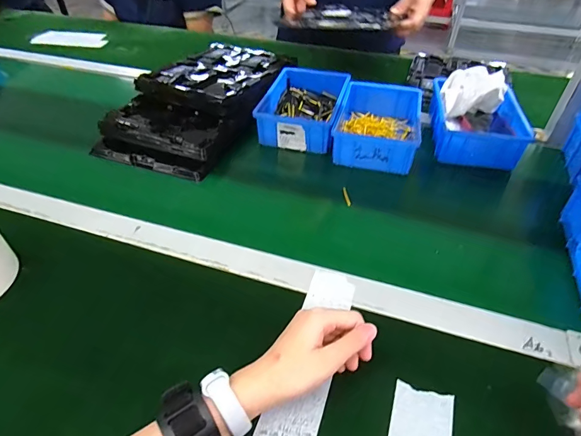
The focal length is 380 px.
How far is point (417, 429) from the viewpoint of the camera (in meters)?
0.33

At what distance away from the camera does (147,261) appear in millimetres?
422

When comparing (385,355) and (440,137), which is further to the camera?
(440,137)

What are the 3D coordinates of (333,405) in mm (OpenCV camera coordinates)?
(39, 170, 345)

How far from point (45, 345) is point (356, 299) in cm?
32.3

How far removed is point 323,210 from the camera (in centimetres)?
82.4

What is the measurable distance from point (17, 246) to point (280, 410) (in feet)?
1.22

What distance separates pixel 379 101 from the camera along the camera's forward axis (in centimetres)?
73.7

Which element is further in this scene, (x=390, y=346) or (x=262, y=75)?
(x=262, y=75)

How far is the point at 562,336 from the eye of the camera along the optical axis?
395mm

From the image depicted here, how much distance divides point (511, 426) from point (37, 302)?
47.7 cm

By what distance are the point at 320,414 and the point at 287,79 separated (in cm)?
63.2

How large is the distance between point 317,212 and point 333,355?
20.84 inches

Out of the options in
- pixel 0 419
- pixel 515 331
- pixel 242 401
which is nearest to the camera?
pixel 242 401

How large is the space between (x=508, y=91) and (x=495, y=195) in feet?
0.66

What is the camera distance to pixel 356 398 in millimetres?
349

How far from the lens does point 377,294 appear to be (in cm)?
43.6

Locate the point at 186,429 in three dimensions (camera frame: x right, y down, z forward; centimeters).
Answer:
(-7.6, 15.5, 27.9)

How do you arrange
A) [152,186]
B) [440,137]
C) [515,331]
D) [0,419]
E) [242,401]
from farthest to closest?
[152,186] → [440,137] → [515,331] → [0,419] → [242,401]

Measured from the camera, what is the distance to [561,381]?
1.182 feet

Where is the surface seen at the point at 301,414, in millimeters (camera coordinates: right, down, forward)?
(10, 176, 340)

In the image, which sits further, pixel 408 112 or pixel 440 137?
pixel 408 112

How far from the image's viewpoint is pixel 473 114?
700mm
